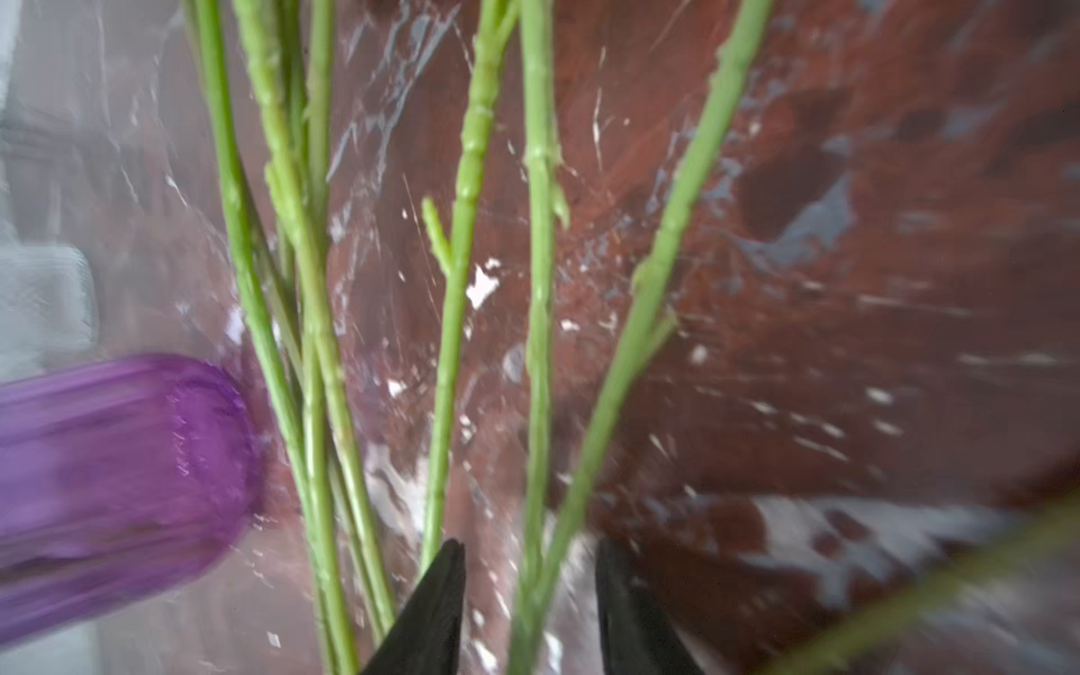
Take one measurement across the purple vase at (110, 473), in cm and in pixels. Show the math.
Actual span ≈ 9.7 cm
Opposite edges: (86, 366), (139, 598)
Apparent span = sqrt((139 - 86)^2 + (598 - 366)^2) = 238 px
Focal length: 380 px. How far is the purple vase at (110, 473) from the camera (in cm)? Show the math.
Distance from the camera = focal length * actual span / apparent span = 380 * 9.7 / 238 = 15.5 cm
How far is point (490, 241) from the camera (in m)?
0.107
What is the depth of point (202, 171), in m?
0.195
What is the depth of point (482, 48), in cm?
9.6
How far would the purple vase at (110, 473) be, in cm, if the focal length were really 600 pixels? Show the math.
Distance from the camera = focal length * actual span / apparent span = 600 * 9.7 / 238 = 24.5 cm
